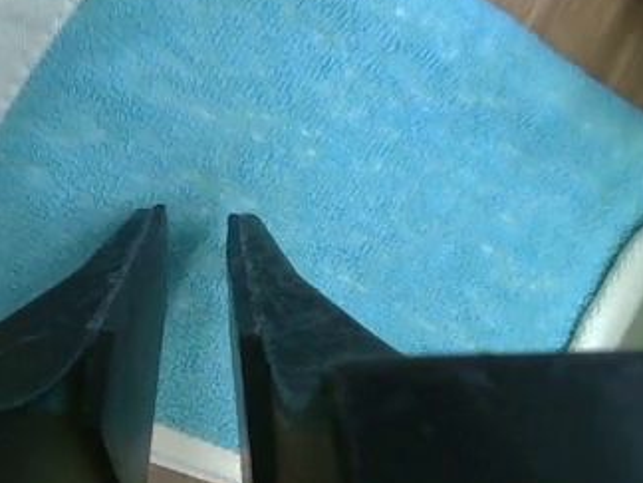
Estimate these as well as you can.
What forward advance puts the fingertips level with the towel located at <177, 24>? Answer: About 1.1 in
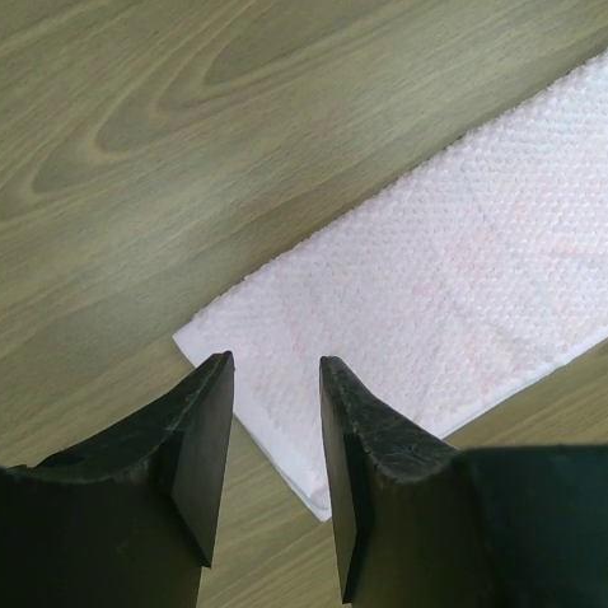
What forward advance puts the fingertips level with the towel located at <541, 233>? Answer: About 3.8 in
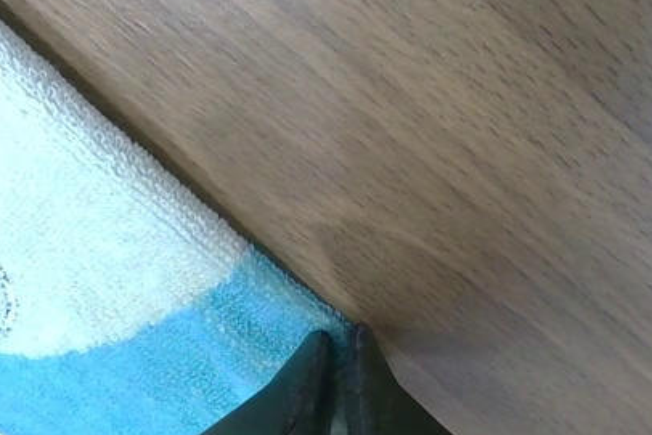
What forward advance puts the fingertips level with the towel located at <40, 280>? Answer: About 0.5 in
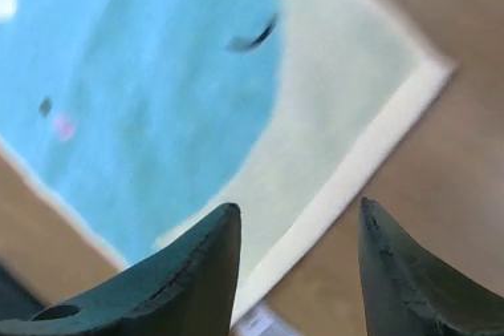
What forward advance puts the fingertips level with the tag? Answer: About 1.4 in
